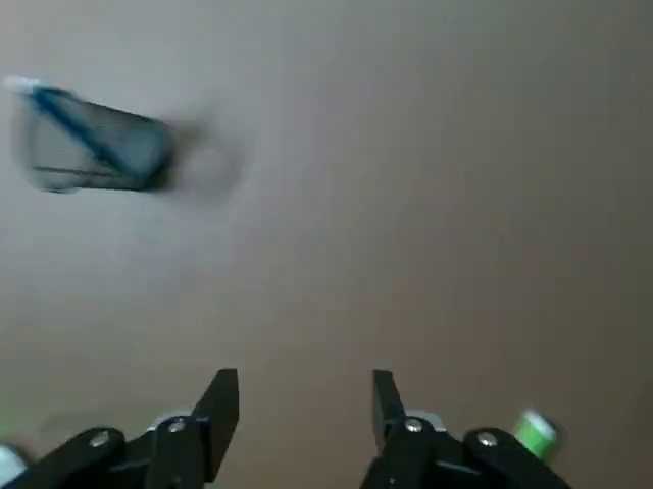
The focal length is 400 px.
Where does the green marker sit, left or right, with respect to the gripper?
Right
From the tips of the fingers, how far forward along the approach axis is the green marker?
15.0 cm
which way in the cam pic up or down so the jaws face the green marker
Down
